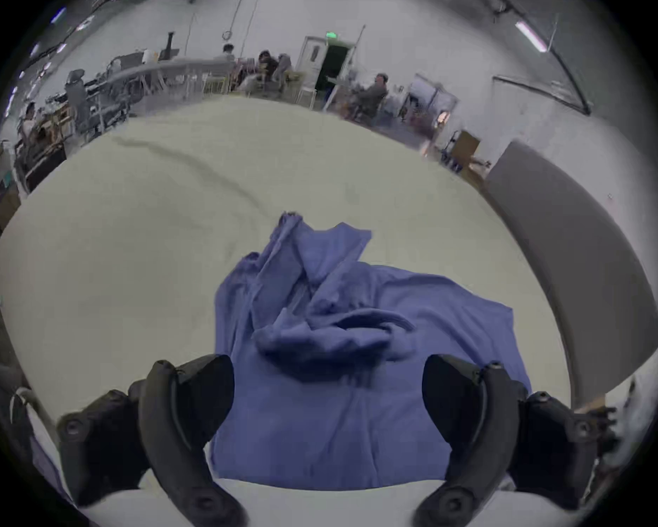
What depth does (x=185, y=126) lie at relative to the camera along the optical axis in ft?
1.359

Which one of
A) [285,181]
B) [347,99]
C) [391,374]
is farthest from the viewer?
[347,99]

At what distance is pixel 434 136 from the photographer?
543.6 centimetres

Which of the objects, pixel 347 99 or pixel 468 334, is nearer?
pixel 468 334

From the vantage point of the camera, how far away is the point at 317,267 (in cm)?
24.9

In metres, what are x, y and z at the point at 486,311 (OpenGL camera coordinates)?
(0.303, -0.093, -0.303)

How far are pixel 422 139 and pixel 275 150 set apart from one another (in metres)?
7.375

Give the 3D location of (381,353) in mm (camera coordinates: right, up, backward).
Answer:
(59, -101, -205)

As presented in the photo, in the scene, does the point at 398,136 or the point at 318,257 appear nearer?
the point at 318,257

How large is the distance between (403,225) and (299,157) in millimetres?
289

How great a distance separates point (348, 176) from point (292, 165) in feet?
0.442

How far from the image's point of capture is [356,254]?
28.5 centimetres

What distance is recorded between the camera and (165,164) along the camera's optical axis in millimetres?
285

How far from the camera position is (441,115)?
15.702ft

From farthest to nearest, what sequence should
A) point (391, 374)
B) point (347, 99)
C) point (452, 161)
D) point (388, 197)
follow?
point (452, 161) > point (347, 99) > point (388, 197) > point (391, 374)

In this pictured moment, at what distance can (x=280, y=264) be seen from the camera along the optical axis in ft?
0.774

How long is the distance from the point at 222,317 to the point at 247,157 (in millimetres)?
352

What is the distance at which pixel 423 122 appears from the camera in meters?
5.152

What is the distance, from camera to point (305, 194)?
13.54 inches

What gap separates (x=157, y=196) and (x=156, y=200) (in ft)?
0.037

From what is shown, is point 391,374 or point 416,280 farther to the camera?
point 416,280

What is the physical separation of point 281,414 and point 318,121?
999mm

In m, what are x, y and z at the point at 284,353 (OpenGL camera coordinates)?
(-0.041, -0.085, -0.174)
